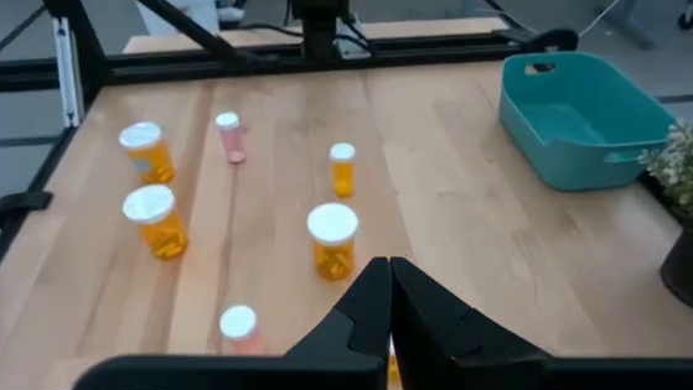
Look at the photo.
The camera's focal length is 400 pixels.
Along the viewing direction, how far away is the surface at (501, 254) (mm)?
410 mm.
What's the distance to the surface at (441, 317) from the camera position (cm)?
6.9 cm.
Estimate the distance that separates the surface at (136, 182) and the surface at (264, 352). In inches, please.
11.2 in.
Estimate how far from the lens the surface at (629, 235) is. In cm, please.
42.6 cm.
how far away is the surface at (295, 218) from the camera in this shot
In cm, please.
44.7 cm.
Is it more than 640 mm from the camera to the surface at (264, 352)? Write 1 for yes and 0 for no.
0
